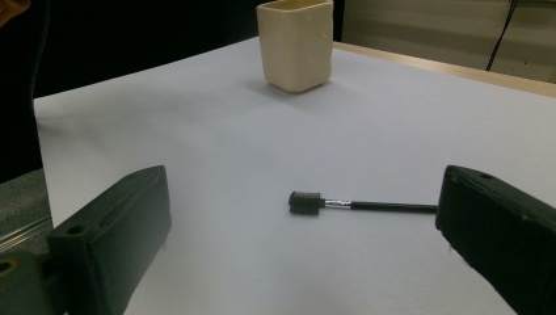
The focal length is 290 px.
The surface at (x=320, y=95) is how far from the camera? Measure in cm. 39.4 cm
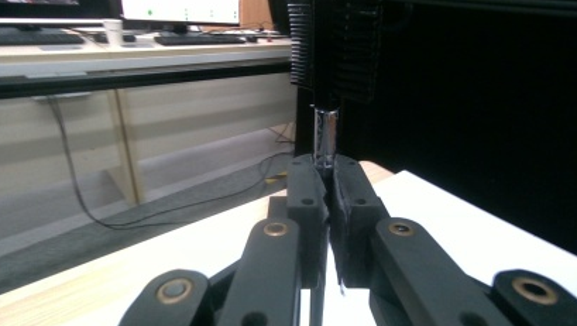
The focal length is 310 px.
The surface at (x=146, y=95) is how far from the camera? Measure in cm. 129.6 cm
